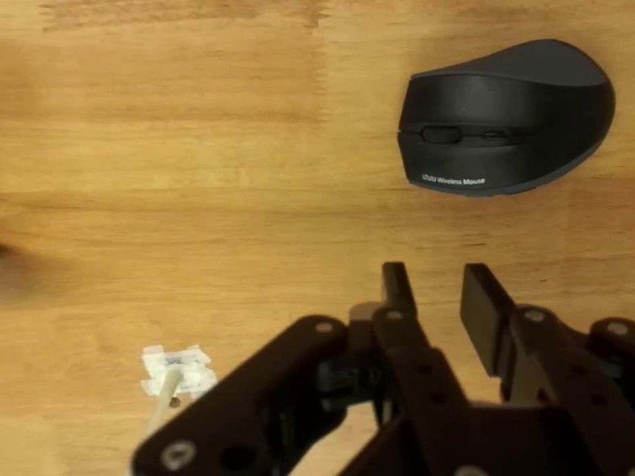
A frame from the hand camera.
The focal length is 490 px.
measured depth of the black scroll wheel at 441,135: 8.8in
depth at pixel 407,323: 4.8in
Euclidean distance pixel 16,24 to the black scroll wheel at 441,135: 8.2in
